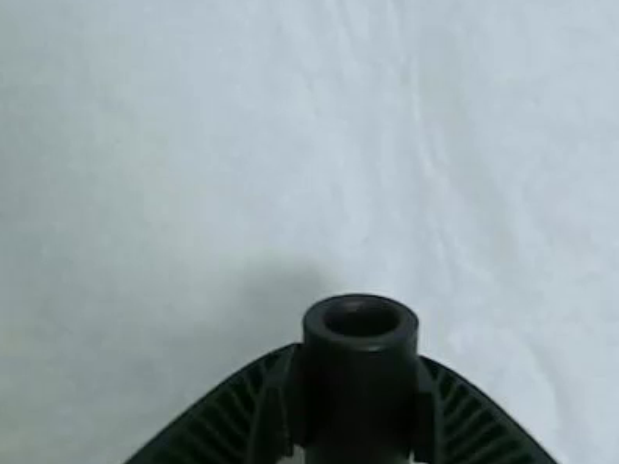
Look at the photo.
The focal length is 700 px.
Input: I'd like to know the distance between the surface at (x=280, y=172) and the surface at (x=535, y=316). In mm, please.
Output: 59 millimetres
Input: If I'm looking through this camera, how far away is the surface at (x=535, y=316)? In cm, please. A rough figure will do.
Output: 13 centimetres
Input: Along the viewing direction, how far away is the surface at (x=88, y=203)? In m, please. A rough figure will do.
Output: 0.15 metres
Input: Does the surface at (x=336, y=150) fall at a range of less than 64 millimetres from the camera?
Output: No
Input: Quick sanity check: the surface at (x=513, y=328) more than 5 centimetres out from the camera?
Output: Yes
